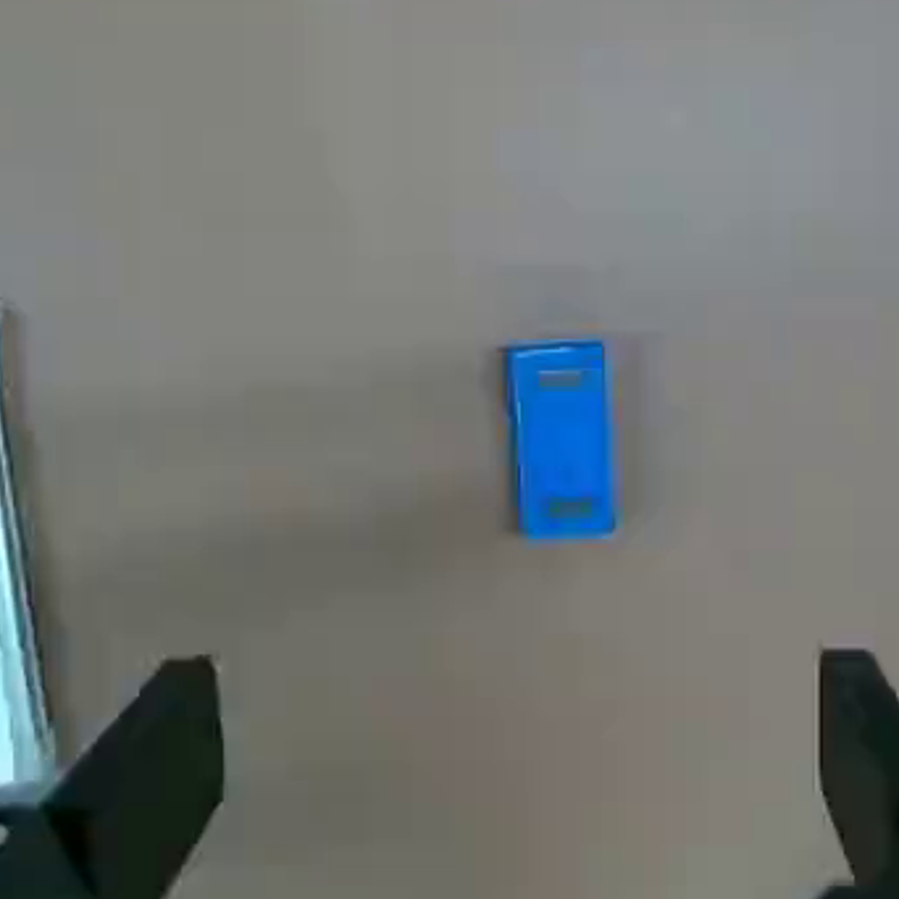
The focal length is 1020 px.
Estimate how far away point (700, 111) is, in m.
0.587
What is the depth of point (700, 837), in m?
0.610
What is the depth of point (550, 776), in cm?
60.5
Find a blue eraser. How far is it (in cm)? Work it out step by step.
Pixel: (555, 377)
Opposite edges: (556, 342), (565, 536)
Size in pixels = √((565 − 556)² + (536 − 342)²) = 194 px
Physical size ≈ 11.0 cm
Depth = focal length × physical size / size in pixels = 1020 × 11.0 / 194 = 57.8 cm
